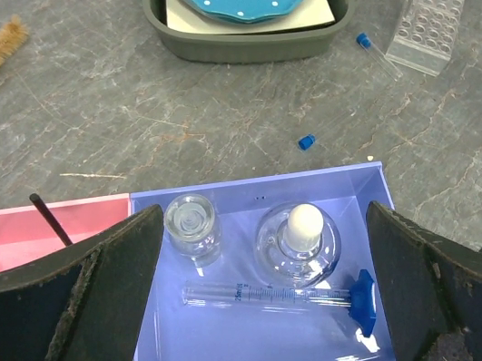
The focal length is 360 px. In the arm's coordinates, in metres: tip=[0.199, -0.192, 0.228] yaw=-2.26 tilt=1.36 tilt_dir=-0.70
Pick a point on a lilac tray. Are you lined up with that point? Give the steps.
Lilac tray: at (190, 346)
Spot straight below the gripper: (253, 287)
Error right in the image ≈ -0.055 m
Error up in the image ≈ -0.048 m
Image right, in the arm's axes = (cos(yaw), sin(yaw)) = (cos(-2.26), sin(-2.26)) = (-0.636, -0.772)
Image up, in the arm's axes = (-sin(yaw), cos(yaw)) = (0.772, -0.636)
Move = error right × image right + error up × image up = -0.055 × (-0.636, -0.772) + (-0.048) × (0.772, -0.636) = (-0.002, 0.073) m
Goal = tip + move = (0.199, -0.192) + (-0.002, 0.073) = (0.197, -0.119) m
Length of the move = √((-0.002)² + 0.073²) = 0.073 m
Lined up (within 0.02 m)? 0.073 ≥ 0.02, so no
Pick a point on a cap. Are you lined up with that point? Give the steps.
Cap: at (305, 219)
Spot straight below the gripper: (253, 287)
Error right in the image ≈ 0.035 m
Error up in the image ≈ 0.035 m
Image right, in the arm's axes = (cos(yaw), sin(yaw)) = (cos(-2.26), sin(-2.26)) = (-0.636, -0.772)
Image up, in the arm's axes = (-sin(yaw), cos(yaw)) = (0.772, -0.636)
Move = error right × image right + error up × image up = 0.035 × (-0.636, -0.772) + 0.035 × (0.772, -0.636) = (0.005, -0.049) m
Goal = tip + move = (0.199, -0.192) + (0.005, -0.049) = (0.204, -0.241) m
Length of the move = √(0.005² + (-0.049)²) = 0.049 m
Lined up (within 0.02 m)? 0.049 ≥ 0.02, so no
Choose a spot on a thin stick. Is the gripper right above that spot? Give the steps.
Thin stick: at (34, 198)
Spot straight below the gripper: (253, 287)
Error right in the image ≈ -0.150 m
Error up in the image ≈ 0.039 m
Image right, in the arm's axes = (cos(yaw), sin(yaw)) = (cos(-2.26), sin(-2.26)) = (-0.636, -0.772)
Image up, in the arm's axes = (-sin(yaw), cos(yaw)) = (0.772, -0.636)
Move = error right × image right + error up × image up = -0.150 × (-0.636, -0.772) + 0.039 × (0.772, -0.636) = (0.126, 0.091) m
Goal = tip + move = (0.199, -0.192) + (0.126, 0.091) = (0.325, -0.101) m
Length of the move = √(0.126² + 0.091²) = 0.155 m
Lined up (within 0.02 m)? 0.155 ≥ 0.02, so no
